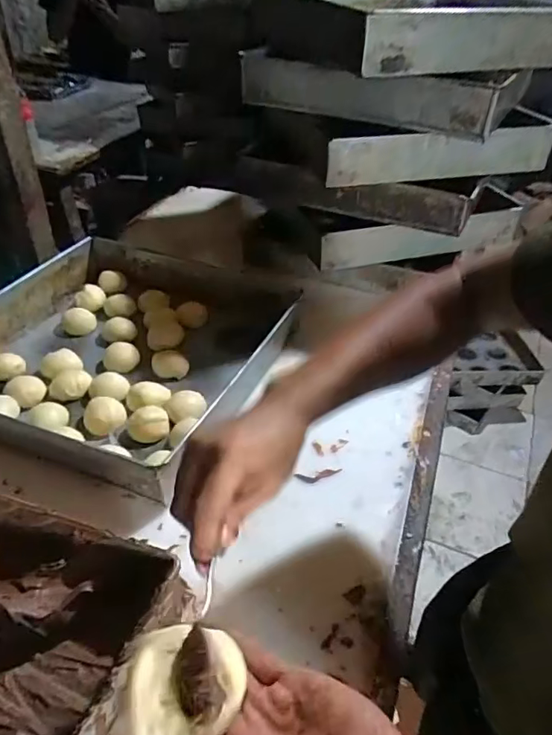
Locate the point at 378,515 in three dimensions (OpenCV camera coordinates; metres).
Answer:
(0.114, 0.165, 0.554)

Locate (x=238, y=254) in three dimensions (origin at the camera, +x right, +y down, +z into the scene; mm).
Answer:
(-81, -245, 1133)

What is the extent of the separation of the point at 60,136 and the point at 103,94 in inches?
26.21

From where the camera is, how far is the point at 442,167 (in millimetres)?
786

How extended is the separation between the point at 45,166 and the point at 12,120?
14.9 centimetres

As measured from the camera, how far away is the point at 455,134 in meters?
0.739

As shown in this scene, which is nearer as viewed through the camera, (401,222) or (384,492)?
(384,492)

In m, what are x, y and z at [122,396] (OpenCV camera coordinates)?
(-0.206, 0.040, 0.693)

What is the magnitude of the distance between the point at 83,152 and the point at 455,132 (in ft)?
4.121

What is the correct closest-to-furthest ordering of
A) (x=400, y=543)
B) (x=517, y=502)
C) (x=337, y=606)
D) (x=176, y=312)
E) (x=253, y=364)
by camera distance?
(x=337, y=606) < (x=400, y=543) < (x=253, y=364) < (x=176, y=312) < (x=517, y=502)

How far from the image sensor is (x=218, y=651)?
0.258 m

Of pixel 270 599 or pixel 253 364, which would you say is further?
pixel 253 364

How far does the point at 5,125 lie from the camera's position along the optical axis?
4.538 ft

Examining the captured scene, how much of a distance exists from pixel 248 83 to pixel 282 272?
0.987ft

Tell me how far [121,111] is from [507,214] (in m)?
1.828

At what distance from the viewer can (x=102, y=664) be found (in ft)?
1.421

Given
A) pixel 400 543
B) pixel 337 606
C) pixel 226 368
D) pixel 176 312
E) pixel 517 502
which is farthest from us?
pixel 517 502

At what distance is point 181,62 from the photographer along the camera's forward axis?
1396 mm

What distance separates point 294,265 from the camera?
37.19 inches

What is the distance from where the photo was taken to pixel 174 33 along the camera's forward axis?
4.326 ft

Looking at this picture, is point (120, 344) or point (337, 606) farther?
point (120, 344)

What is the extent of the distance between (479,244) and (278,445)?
0.773m

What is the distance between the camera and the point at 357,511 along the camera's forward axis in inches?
21.95
